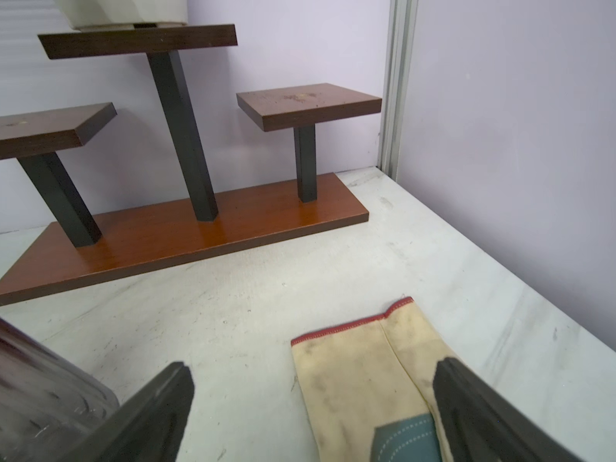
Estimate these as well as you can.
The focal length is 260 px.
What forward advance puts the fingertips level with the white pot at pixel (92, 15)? I'd say 0.21 m.
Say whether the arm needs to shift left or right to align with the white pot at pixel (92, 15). The white pot at pixel (92, 15)? left.
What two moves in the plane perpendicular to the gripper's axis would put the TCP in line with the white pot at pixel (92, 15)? Move 0.19 m to the left and 0.14 m up.
